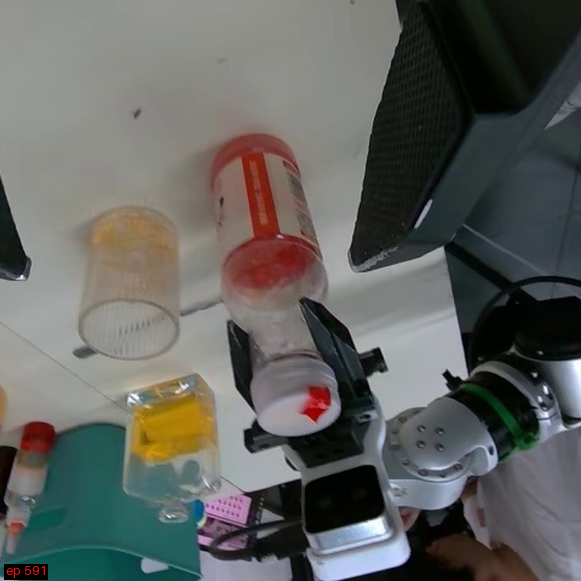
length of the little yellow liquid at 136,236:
6 cm
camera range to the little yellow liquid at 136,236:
34 cm
